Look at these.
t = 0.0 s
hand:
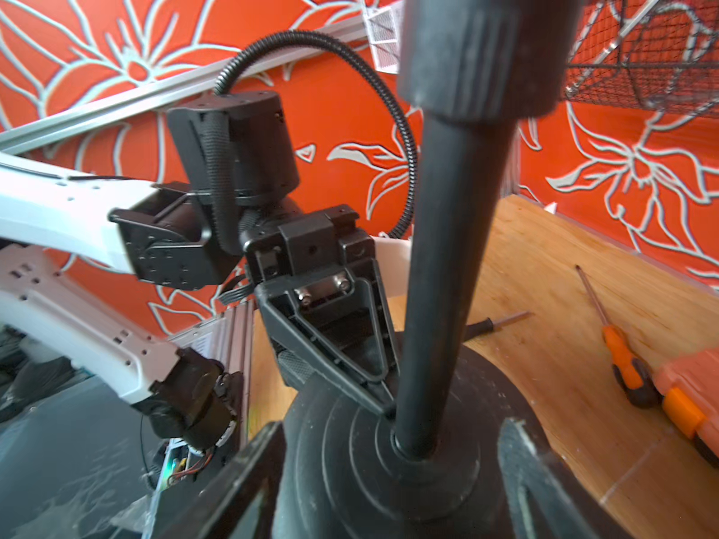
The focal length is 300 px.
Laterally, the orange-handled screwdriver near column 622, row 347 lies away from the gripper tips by two hundred ninety-six millimetres right.
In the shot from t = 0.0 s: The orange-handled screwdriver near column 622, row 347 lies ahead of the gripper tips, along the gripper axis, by two hundred fifty millimetres.
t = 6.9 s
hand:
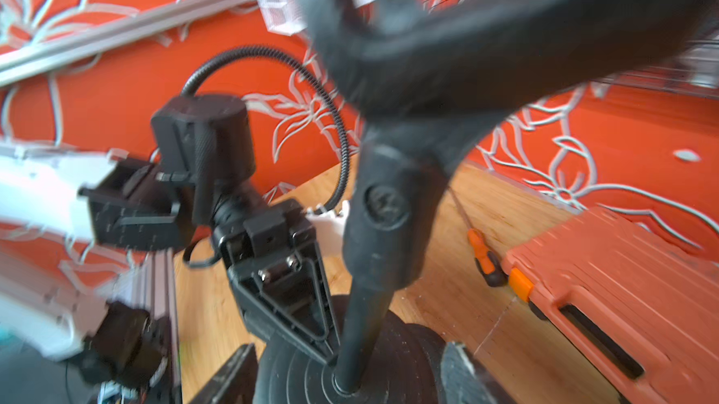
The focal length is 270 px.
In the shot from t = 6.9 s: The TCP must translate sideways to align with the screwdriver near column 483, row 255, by two hundred fifteen millimetres right.
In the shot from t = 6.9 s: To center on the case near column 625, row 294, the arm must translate right.
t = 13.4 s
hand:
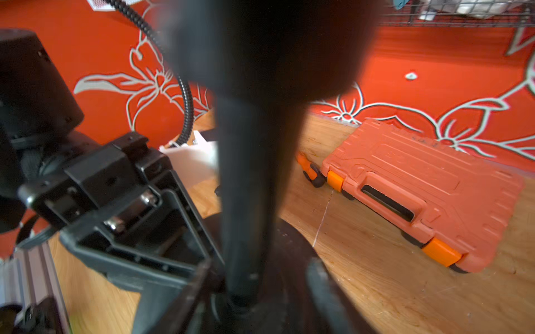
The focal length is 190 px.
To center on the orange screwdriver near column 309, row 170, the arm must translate right.
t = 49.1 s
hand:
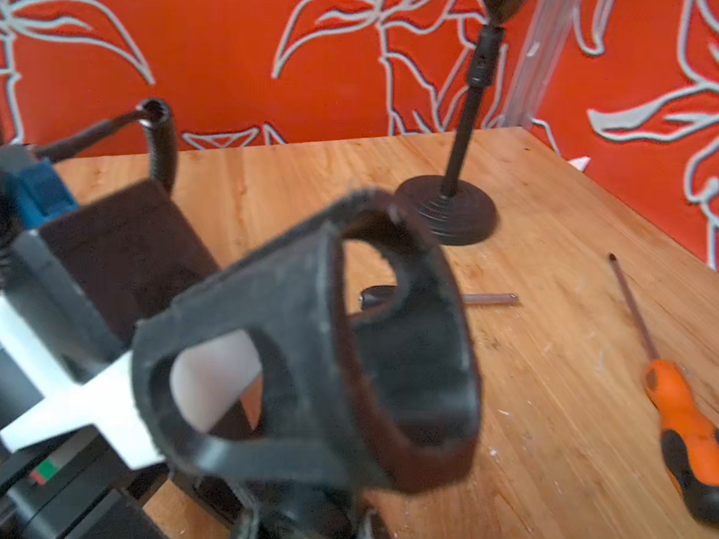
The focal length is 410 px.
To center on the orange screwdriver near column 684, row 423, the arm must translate right.
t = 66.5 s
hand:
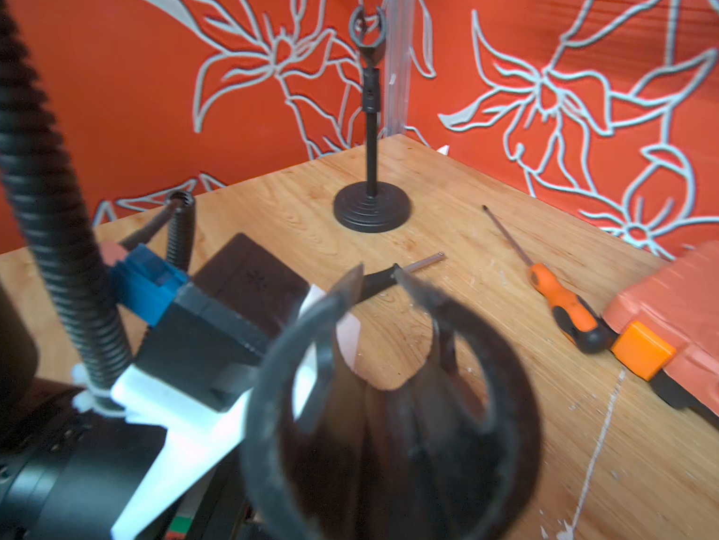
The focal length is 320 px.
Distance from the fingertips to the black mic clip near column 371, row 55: three hundred sixty millimetres.
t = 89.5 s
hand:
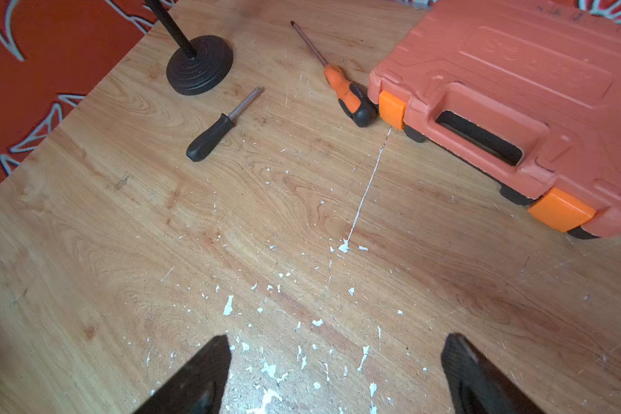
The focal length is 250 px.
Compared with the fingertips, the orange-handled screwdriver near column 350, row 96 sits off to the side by twelve millimetres right.
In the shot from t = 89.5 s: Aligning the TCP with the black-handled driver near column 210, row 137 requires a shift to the left.
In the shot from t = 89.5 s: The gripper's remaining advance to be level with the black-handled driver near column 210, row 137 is two hundred ninety-five millimetres.
